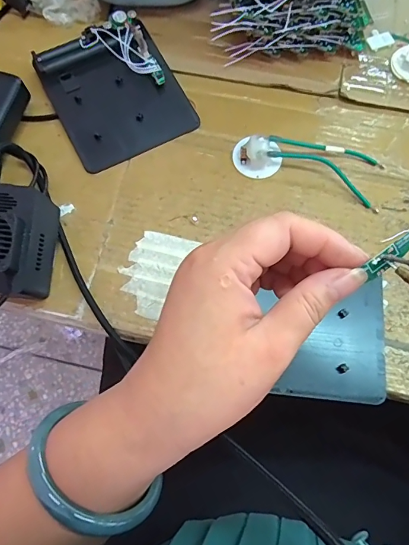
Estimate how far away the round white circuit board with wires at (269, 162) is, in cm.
34.4
